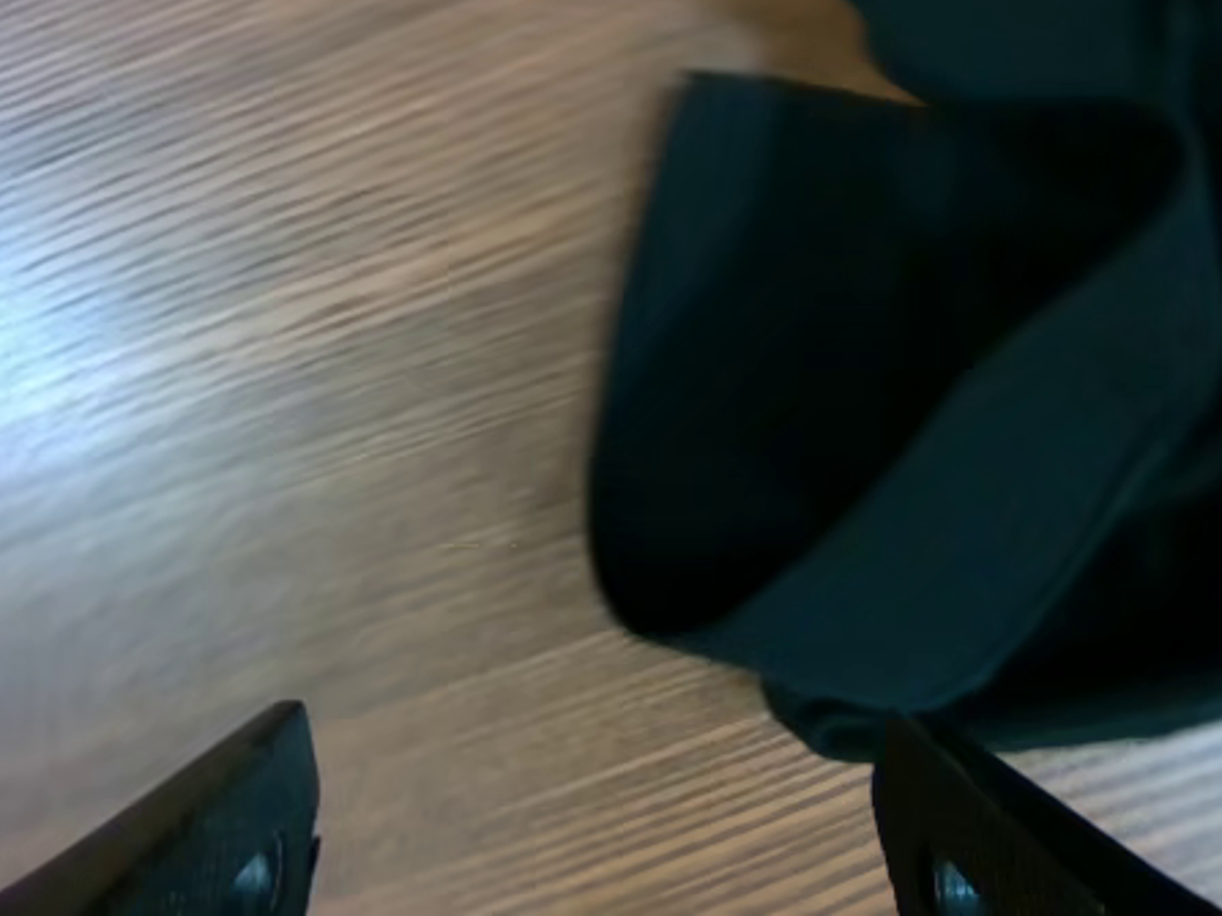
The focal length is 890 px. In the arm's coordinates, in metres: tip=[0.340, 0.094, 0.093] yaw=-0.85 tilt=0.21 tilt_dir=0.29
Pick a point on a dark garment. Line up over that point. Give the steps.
Dark garment: pixel (1045, 455)
Spot straight below the gripper: (574, 467)
Offset right in the image ~ 0.100 m
Offset up in the image ~ 0.004 m
Image right, in the arm's axes = (cos(yaw), sin(yaw)) = (cos(-0.85), sin(-0.85)) = (0.660, -0.751)
Image up, in the arm's axes = (-sin(yaw), cos(yaw)) = (0.751, 0.660)
Move = offset right * image right + offset up * image up = 0.100 * (0.660, -0.751) + 0.004 * (0.751, 0.660) = (0.069, -0.072) m
New position = tip + move = (0.340, 0.094) + (0.069, -0.072) = (0.409, 0.022) m
Length of the move = sqrt(0.069**2 + (-0.072)**2) = 0.100 m
Lined up before the move (within 0.02 m)? 0.100 >= 0.02, so no
